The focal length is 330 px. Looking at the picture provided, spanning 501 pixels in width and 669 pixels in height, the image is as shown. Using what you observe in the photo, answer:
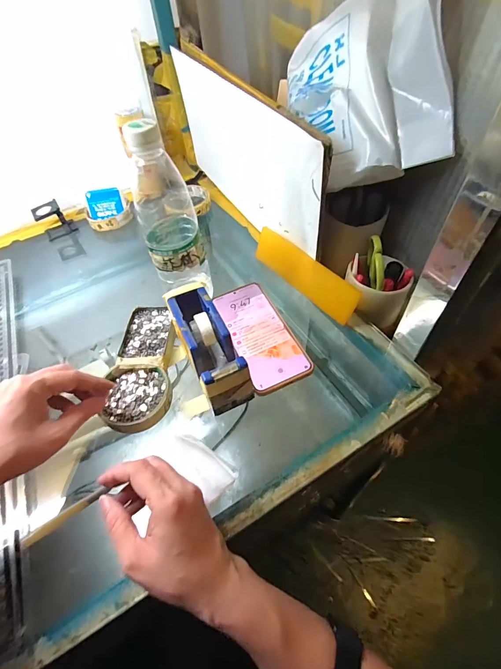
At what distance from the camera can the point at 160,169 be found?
0.65 metres

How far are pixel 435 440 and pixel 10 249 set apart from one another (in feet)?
3.96

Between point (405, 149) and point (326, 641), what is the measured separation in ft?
1.48

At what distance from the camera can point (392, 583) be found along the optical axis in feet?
2.89

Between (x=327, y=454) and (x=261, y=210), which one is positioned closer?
(x=327, y=454)

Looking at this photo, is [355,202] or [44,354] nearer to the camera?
[355,202]

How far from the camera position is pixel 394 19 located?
12.69 inches

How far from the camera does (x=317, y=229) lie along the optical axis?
0.40 m

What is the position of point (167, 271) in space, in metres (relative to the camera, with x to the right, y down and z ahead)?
(-0.100, -0.075, 0.395)

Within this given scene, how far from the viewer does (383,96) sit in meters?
0.34

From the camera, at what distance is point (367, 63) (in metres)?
0.33

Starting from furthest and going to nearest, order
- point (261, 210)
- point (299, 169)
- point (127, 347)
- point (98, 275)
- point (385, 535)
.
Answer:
point (385, 535) > point (98, 275) > point (261, 210) > point (127, 347) > point (299, 169)

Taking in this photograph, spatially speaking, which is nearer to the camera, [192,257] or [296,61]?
[192,257]

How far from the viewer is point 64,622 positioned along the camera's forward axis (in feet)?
0.89

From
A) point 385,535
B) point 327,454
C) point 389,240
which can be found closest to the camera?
point 327,454

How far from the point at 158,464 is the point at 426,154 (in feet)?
1.28

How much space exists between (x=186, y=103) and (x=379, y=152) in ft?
1.43

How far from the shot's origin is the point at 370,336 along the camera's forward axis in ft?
1.38

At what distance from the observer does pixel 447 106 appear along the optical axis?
308 millimetres

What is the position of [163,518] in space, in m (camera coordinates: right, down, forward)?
(-0.065, 0.137, 0.246)

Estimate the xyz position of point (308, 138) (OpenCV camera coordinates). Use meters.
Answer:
(0.059, -0.198, 0.336)

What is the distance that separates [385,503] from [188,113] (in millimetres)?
1204

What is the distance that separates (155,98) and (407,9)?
18.45 inches
